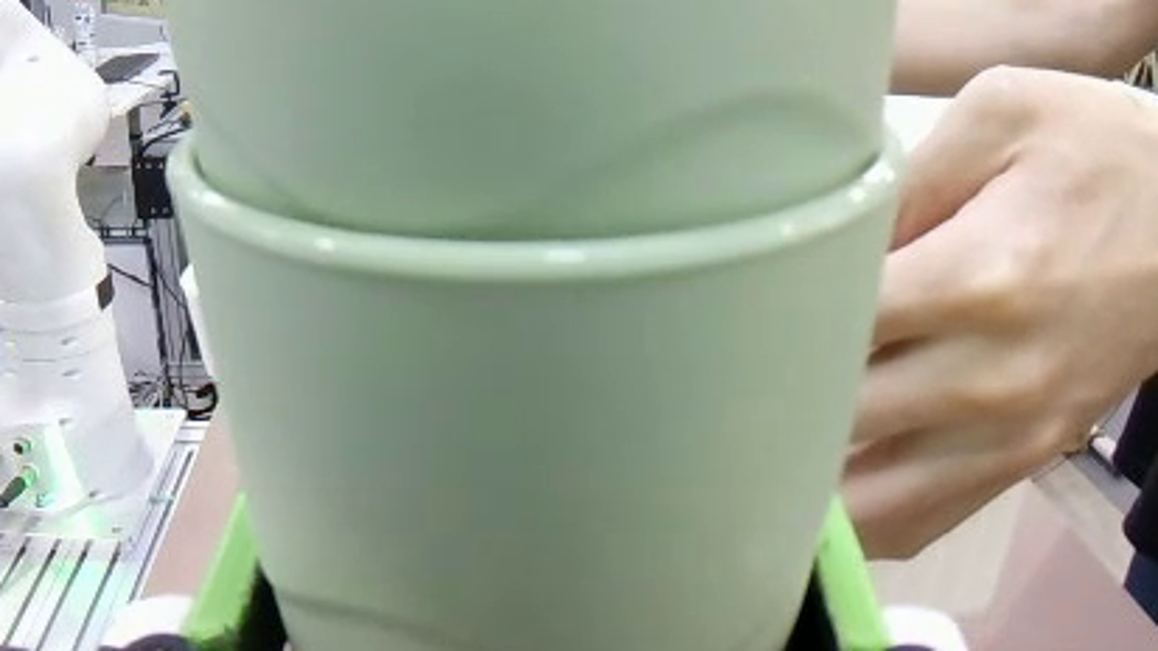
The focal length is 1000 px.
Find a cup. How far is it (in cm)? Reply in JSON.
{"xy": [542, 467], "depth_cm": 7.6}
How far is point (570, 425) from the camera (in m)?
0.074
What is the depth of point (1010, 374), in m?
0.198
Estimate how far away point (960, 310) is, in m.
0.200
